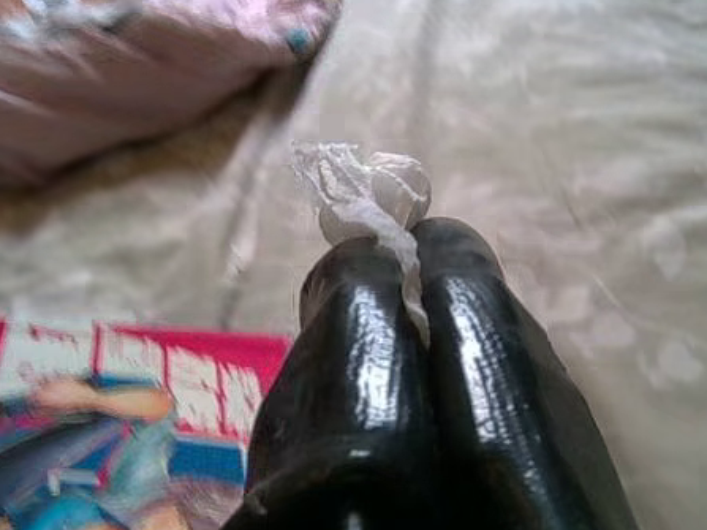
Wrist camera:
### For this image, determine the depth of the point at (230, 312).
Roughly 0.302 m.

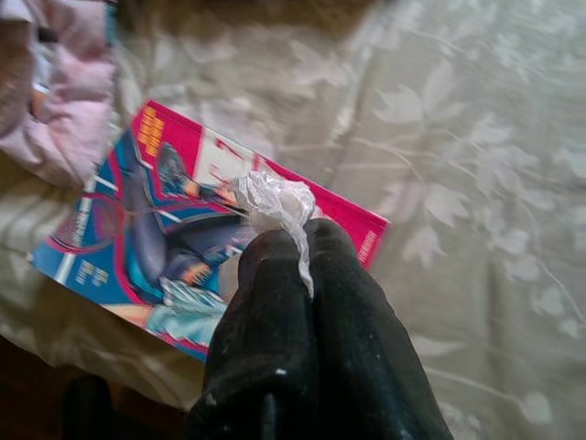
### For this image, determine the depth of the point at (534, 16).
Roughly 0.331 m.

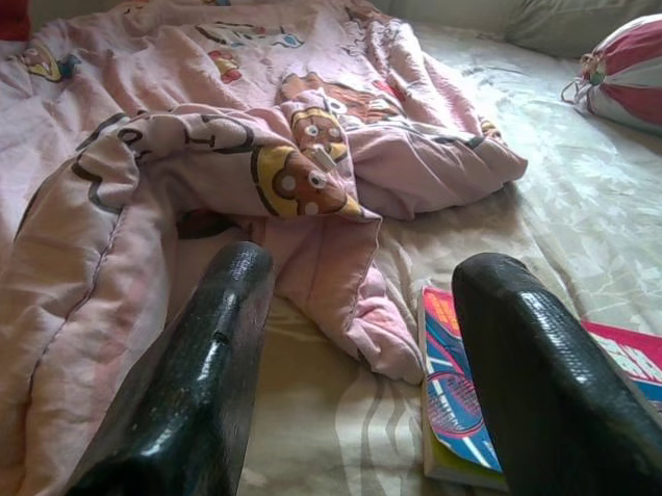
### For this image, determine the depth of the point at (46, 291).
Roughly 0.202 m.

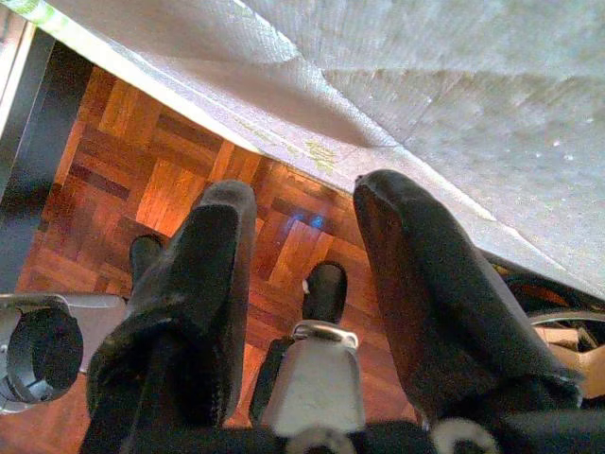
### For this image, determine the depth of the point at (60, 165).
Roughly 0.743 m.

